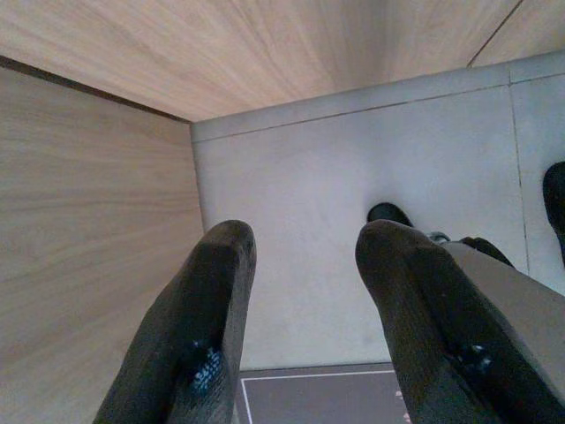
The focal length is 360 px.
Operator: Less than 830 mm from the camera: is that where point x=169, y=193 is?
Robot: Yes
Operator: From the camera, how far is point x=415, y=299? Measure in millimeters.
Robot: Roughly 67 mm.
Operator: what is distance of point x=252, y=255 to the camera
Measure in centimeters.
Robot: Estimated at 10.4 cm.
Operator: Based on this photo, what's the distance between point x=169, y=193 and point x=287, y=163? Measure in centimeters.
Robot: About 22.7 cm.
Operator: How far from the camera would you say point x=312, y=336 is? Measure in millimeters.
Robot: Depth: 721 mm.
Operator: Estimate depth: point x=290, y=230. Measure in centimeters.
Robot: The camera is 70.7 cm from point x=290, y=230.
